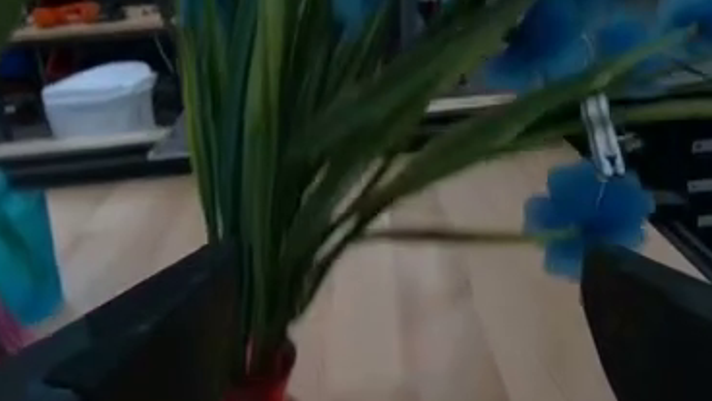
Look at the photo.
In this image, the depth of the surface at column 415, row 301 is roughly 416 mm.
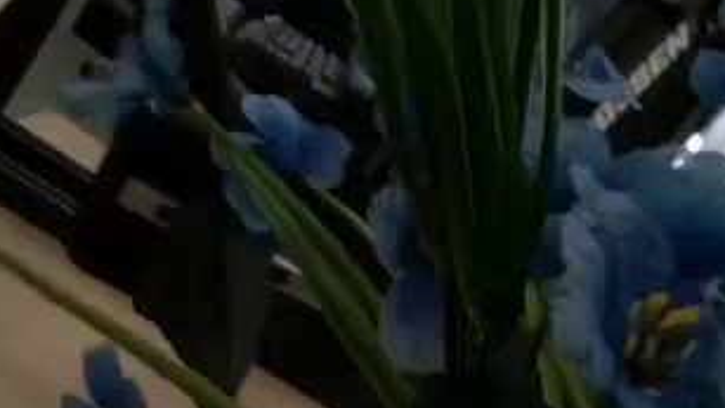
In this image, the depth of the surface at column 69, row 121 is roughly 623 mm.
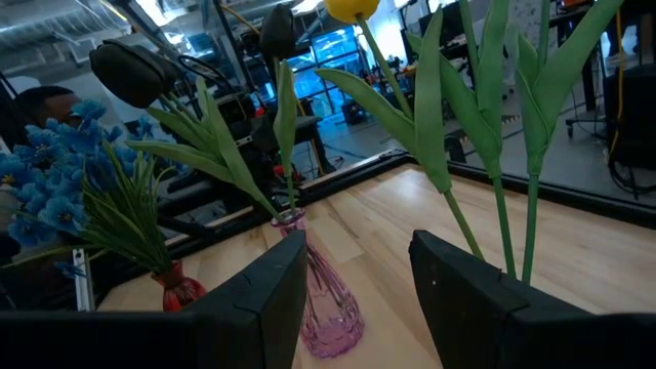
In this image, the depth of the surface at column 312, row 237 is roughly 597 mm.
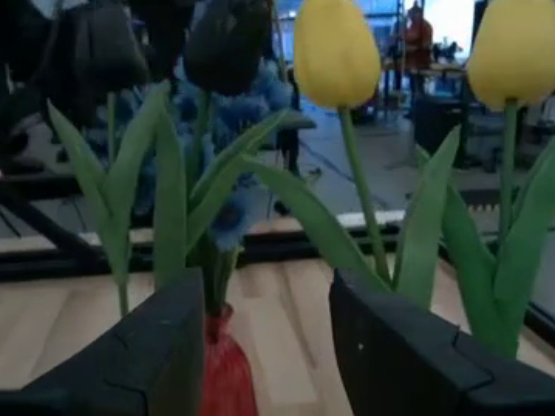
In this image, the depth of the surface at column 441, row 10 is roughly 5110 mm.
